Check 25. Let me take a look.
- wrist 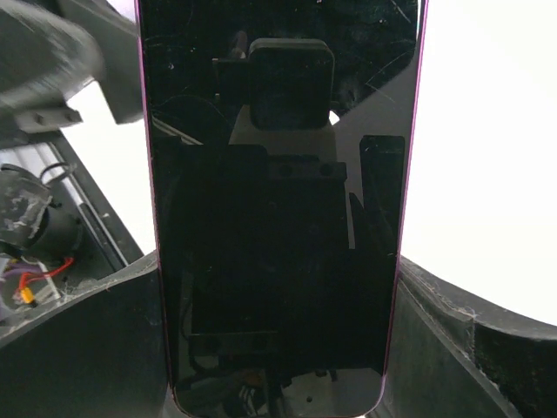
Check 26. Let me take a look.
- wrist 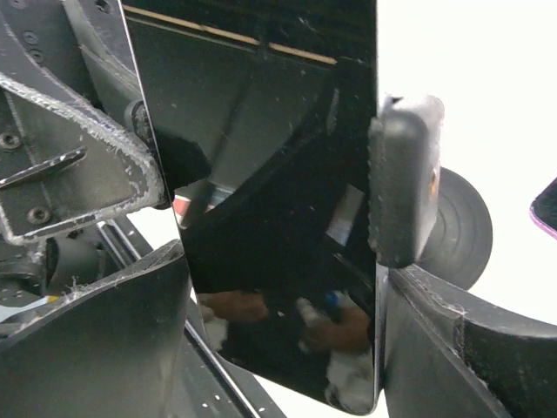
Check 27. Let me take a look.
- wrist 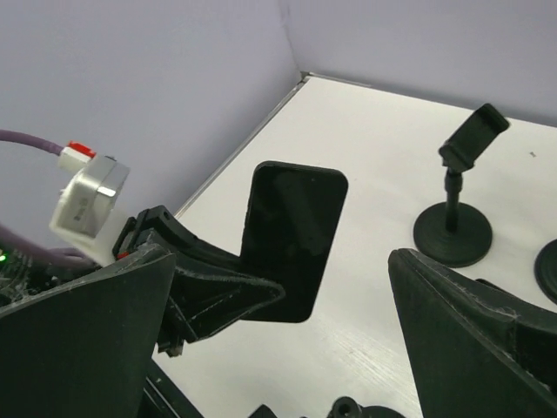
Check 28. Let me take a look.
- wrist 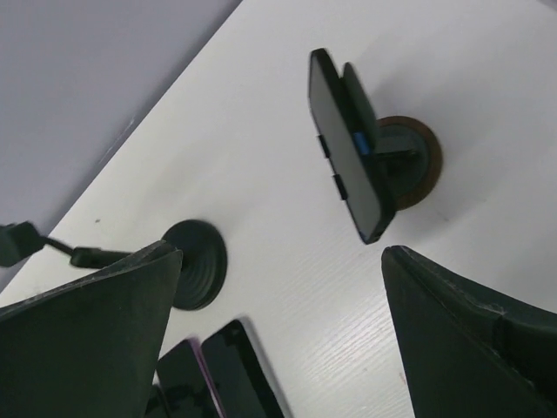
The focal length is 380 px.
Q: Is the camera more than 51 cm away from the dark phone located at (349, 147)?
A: no
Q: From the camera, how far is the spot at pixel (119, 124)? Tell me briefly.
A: 58.4 cm, roughly.
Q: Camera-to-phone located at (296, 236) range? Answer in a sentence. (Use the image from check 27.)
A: It's about 28.9 cm away.
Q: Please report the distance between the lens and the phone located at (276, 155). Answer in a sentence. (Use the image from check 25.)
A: It's about 9.6 cm away.
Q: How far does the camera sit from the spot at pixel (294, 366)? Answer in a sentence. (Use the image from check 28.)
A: The camera is 37.7 cm from the spot at pixel (294, 366).
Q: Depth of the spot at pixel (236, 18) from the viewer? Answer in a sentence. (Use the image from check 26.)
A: The spot at pixel (236, 18) sits about 8.2 cm away.
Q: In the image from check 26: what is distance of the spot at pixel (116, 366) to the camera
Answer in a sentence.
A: The depth is 3.1 cm.
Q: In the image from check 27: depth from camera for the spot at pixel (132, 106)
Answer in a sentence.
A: The spot at pixel (132, 106) sits about 70.1 cm away.
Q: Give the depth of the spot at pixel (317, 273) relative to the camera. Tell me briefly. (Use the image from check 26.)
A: About 9.8 cm from the camera.
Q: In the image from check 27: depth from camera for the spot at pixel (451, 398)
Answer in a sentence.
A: I'd estimate 9.5 cm.
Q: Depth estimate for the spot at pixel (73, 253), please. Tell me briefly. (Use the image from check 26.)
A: 38.7 cm.
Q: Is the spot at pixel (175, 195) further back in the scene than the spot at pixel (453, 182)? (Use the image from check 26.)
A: no
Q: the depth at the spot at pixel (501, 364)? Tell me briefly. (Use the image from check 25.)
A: About 5.9 cm.
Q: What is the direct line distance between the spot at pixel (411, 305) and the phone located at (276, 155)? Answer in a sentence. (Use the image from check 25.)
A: They're about 5.4 cm apart.
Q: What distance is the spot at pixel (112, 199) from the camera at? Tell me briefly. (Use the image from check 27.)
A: Around 23.7 cm.
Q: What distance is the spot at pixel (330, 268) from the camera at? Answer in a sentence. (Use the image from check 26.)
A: The spot at pixel (330, 268) sits about 9.5 cm away.
